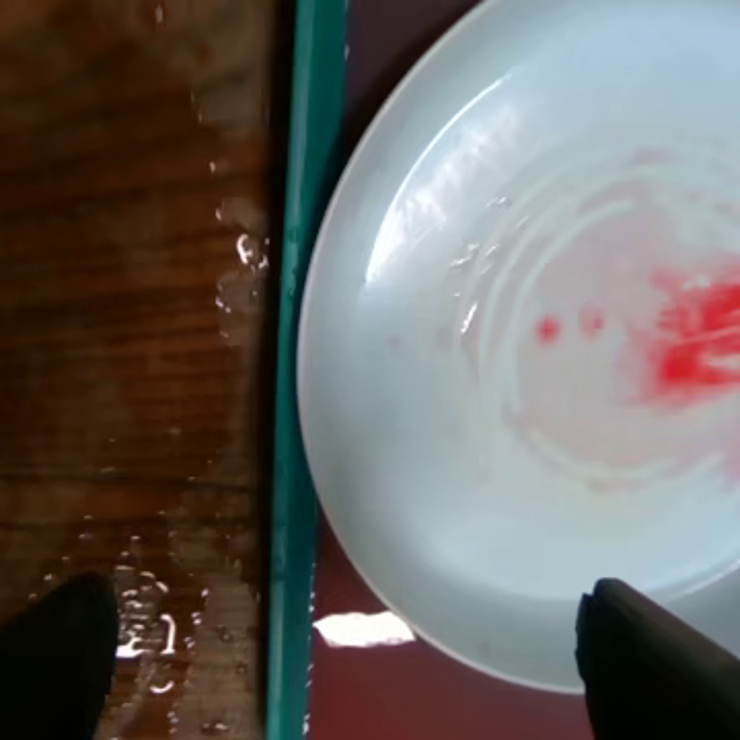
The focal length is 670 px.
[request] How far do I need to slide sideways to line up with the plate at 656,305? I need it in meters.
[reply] About 0.080 m right, I think.
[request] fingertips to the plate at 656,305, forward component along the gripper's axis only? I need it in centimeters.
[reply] 9.2 cm more.
